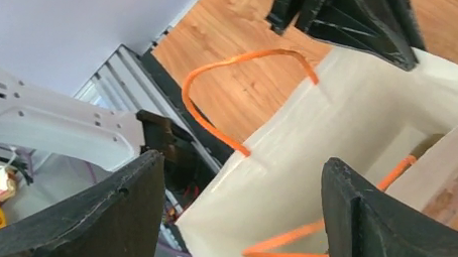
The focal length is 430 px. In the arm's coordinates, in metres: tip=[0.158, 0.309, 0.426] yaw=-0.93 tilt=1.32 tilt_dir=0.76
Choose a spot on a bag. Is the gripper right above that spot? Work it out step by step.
Bag: at (362, 114)
Spot straight below the gripper: (410, 256)
Error right in the picture ≈ -0.001 m
Error up in the picture ≈ 0.106 m
Picture right, in the arm's axes = (cos(yaw), sin(yaw)) = (cos(-0.93), sin(-0.93)) = (0.598, -0.802)
Picture up, in the arm's axes = (-sin(yaw), cos(yaw)) = (0.802, 0.598)
Move = error right × picture right + error up × picture up = -0.001 × (0.598, -0.802) + 0.106 × (0.802, 0.598) = (0.084, 0.064) m
New position = tip + move = (0.158, 0.309) + (0.084, 0.064) = (0.242, 0.373) m
Distance to move = √(0.084² + 0.064²) = 0.106 m
Lined up (within 0.02 m)? 0.106 ≥ 0.02, so no
